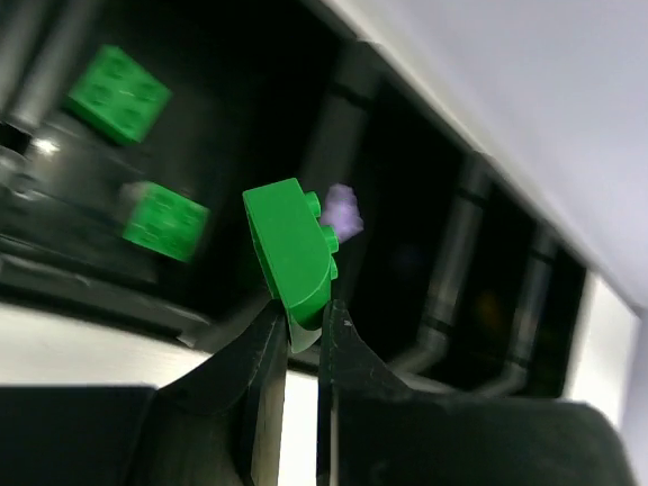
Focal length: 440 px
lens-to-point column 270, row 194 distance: 14.2 cm
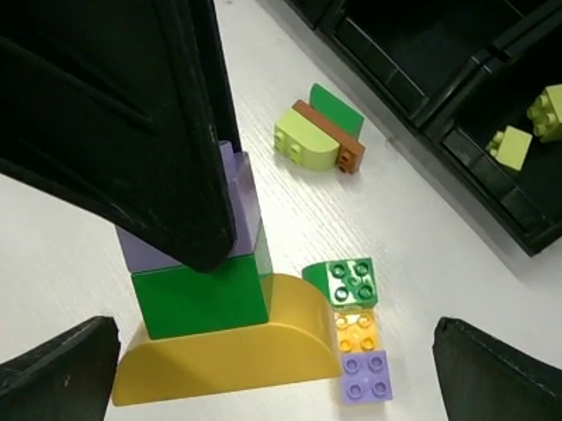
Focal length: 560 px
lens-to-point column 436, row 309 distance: 39.2 cm
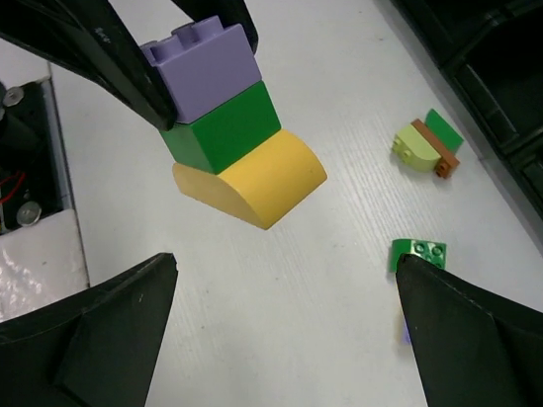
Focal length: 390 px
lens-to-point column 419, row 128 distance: 38.9 cm
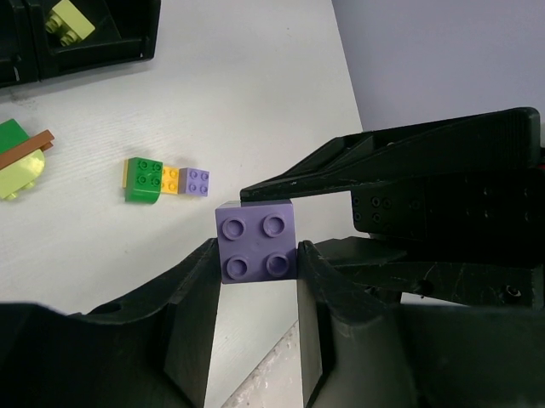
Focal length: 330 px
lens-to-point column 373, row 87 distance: 75.9 cm
